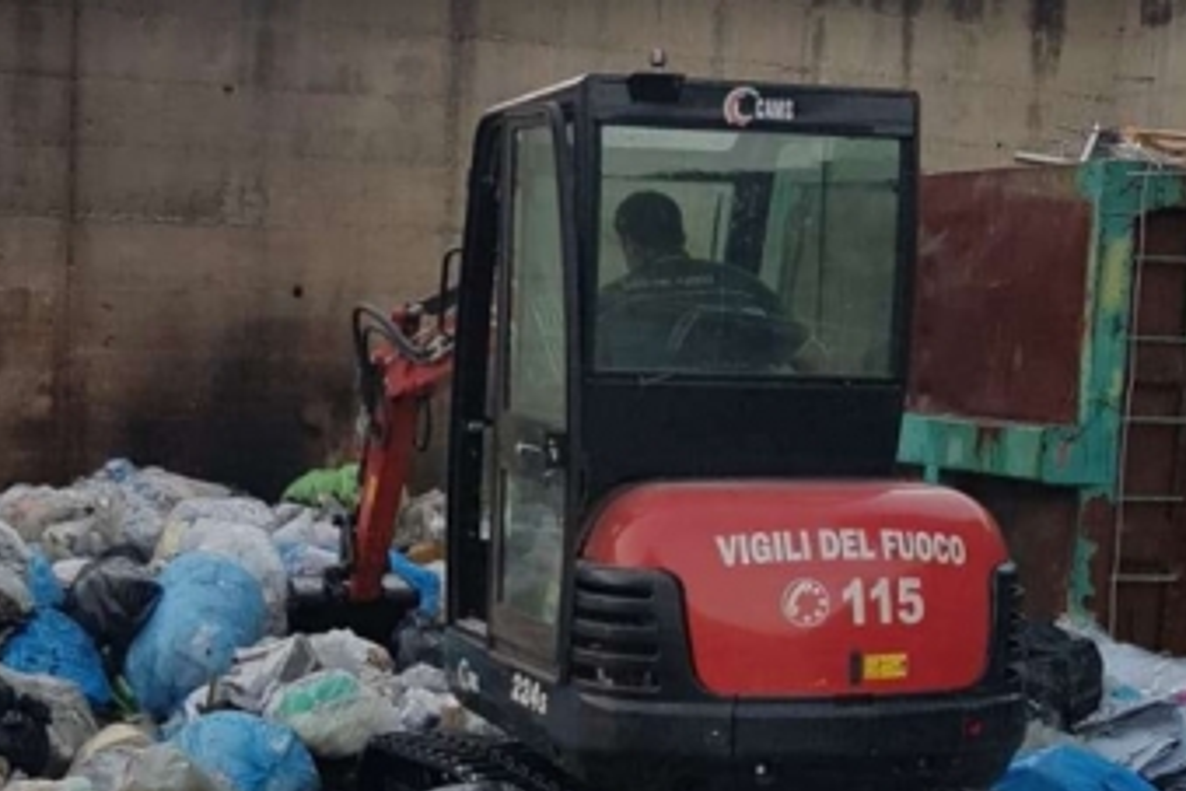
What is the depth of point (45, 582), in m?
9.211
